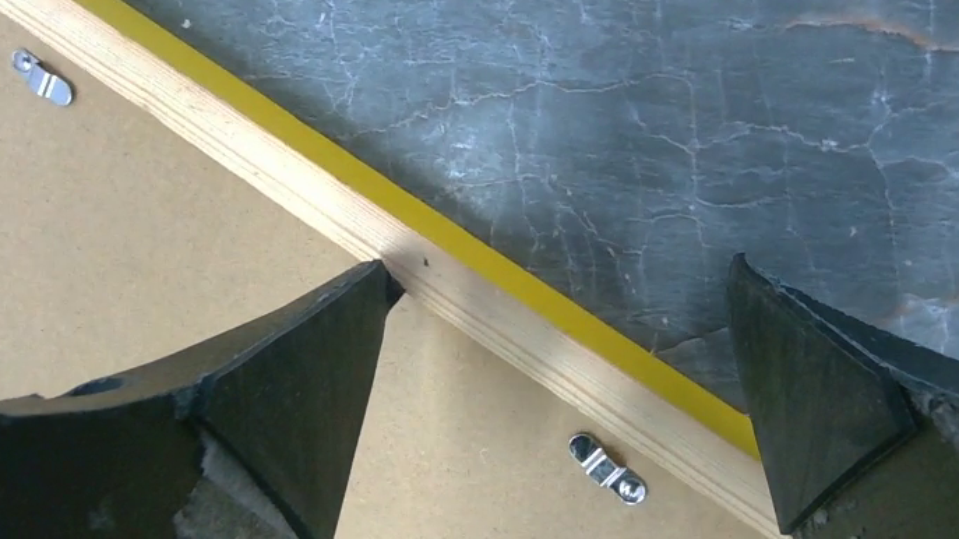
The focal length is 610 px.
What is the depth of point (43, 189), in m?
0.187
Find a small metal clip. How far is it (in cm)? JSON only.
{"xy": [607, 475], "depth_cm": 15.6}
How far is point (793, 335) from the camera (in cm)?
10.5
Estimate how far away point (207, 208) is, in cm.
17.5
